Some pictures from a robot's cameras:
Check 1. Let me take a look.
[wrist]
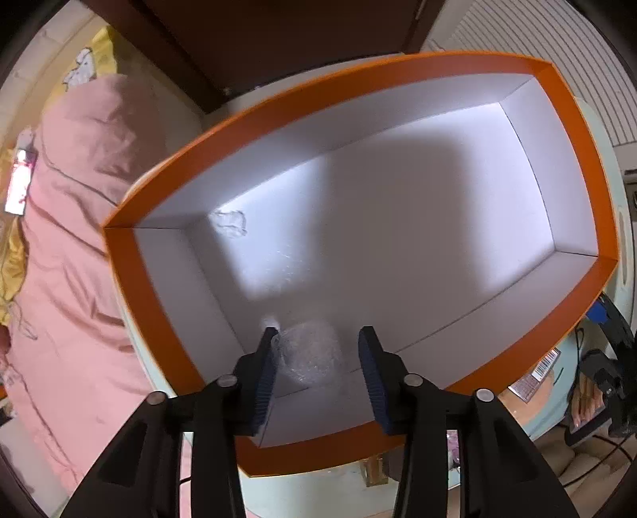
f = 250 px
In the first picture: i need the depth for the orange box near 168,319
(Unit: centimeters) Roughly 8.6 centimeters.
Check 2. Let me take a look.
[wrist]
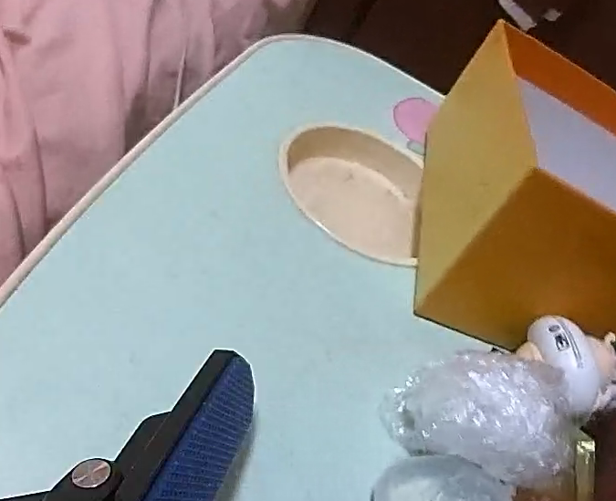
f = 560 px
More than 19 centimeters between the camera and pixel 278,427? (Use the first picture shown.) No.
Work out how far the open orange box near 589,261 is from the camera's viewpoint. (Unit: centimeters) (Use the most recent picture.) Roughly 15.0 centimeters.
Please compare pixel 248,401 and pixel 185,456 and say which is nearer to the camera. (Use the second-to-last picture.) Pixel 248,401.
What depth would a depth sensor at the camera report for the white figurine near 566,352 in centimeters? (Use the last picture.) Roughly 14.5 centimeters.
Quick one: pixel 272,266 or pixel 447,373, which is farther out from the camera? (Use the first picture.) Pixel 272,266.
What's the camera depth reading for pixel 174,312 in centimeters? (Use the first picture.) Roughly 9.2 centimeters.
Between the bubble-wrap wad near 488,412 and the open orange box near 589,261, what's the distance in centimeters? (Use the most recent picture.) Roughly 6.1 centimeters.
